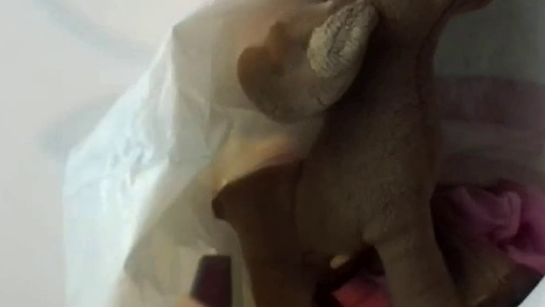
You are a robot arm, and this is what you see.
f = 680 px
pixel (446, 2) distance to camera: 241mm.
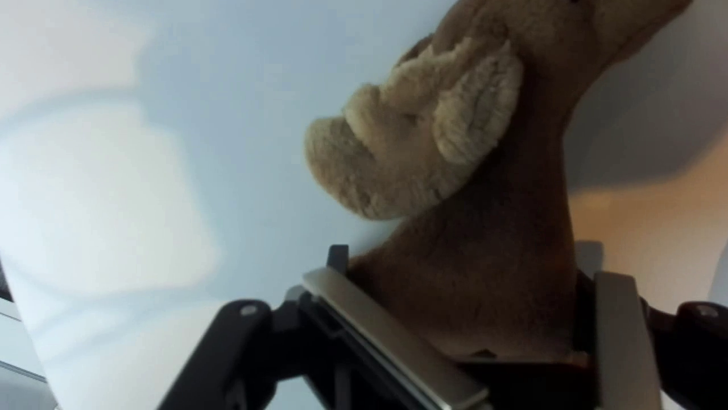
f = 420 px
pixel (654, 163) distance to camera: 165mm.
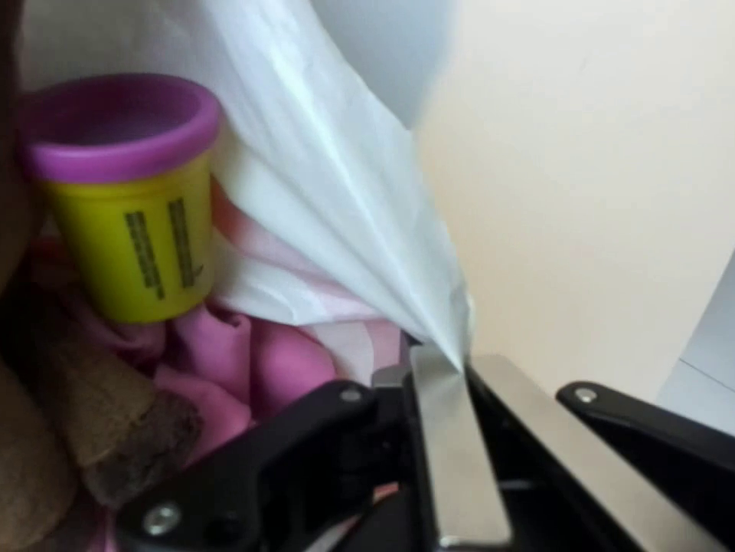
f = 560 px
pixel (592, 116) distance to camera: 282mm.
